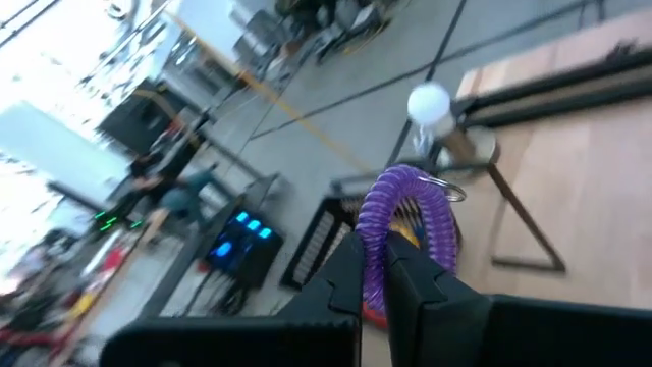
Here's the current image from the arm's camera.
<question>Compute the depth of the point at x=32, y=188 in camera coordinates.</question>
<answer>330 centimeters</answer>
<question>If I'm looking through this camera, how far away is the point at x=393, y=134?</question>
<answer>239 centimeters</answer>
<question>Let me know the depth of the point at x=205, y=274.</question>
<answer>260 centimeters</answer>
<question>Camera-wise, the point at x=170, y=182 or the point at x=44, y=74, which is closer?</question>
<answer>the point at x=170, y=182</answer>
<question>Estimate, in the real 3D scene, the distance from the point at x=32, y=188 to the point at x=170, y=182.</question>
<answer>188 centimeters</answer>
